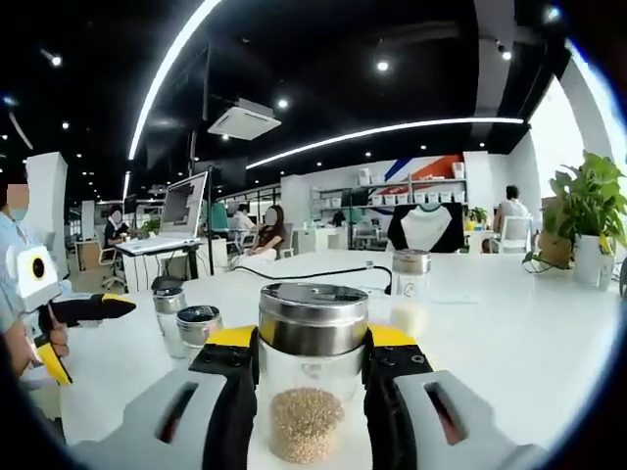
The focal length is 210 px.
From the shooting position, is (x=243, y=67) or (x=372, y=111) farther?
(x=372, y=111)

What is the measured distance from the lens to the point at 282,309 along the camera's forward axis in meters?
0.079

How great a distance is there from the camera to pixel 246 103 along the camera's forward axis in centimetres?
243.7

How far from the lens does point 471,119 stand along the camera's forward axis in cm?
223.9

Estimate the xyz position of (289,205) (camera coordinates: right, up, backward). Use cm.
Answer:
(-61.9, 83.5, -586.4)

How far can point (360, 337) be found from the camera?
83mm

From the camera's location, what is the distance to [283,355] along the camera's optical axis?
76 mm

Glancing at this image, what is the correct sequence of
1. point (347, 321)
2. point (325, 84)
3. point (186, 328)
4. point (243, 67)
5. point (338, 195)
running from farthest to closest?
point (338, 195) > point (325, 84) > point (243, 67) > point (186, 328) > point (347, 321)

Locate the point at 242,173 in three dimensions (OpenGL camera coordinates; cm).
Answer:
(-65.2, 57.6, -183.5)

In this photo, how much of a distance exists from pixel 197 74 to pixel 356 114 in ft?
11.774

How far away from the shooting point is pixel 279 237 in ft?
8.005

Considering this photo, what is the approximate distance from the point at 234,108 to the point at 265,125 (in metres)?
0.717

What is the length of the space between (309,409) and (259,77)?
3.225m

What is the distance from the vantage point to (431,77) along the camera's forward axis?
195.8cm

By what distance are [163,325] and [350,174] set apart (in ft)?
18.863

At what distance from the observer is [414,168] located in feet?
14.938

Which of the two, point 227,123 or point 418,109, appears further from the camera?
point 418,109

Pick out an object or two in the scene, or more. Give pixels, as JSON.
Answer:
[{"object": "clear seasoning bottle", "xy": [312, 392]}]
